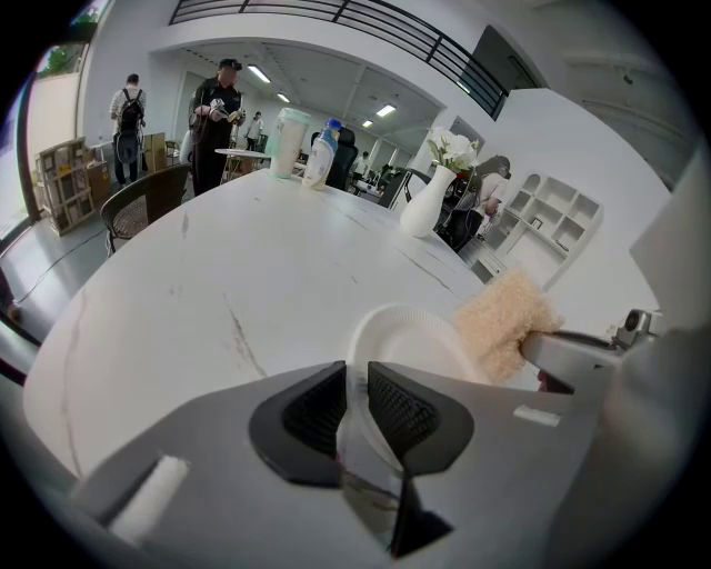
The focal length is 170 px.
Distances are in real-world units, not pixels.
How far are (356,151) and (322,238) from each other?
188.8 centimetres

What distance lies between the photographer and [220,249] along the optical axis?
149mm

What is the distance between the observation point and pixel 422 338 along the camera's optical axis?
0.15 m

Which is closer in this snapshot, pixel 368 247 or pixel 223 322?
pixel 223 322

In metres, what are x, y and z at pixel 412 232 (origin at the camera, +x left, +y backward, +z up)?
(-0.168, -0.455, 0.140)

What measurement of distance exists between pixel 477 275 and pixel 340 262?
2.11m

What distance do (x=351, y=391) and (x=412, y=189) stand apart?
2308mm

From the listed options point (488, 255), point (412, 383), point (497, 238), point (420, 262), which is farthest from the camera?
point (497, 238)

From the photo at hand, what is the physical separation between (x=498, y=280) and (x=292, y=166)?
553mm

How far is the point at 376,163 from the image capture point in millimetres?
4886

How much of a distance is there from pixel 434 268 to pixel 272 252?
31.4cm

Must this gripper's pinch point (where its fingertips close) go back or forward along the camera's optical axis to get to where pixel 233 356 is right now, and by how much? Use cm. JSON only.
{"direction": "back", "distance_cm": 2.1}

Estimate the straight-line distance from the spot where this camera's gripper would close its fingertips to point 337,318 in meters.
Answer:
0.05

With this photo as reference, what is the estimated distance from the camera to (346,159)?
5.161 ft

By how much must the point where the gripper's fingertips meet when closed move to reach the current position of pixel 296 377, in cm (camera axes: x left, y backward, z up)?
(3.9, 3.1, 0.3)

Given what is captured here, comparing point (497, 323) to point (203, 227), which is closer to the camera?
point (497, 323)

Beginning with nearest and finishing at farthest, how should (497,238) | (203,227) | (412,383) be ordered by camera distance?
1. (412,383)
2. (203,227)
3. (497,238)

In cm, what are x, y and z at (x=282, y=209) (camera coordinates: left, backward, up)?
(12.5, -26.9, 12.7)

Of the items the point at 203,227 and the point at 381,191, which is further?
the point at 381,191

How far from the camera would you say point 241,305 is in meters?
0.12

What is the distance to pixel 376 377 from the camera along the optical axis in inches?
3.75

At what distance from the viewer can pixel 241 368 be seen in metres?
0.09

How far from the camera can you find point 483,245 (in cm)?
158.2

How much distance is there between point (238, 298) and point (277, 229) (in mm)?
129

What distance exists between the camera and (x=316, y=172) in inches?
16.08

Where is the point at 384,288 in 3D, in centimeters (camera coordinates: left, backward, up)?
(-3.9, -21.0, -0.9)

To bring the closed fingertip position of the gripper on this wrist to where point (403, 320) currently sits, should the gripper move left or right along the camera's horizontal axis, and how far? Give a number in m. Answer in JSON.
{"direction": "right", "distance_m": 0.041}
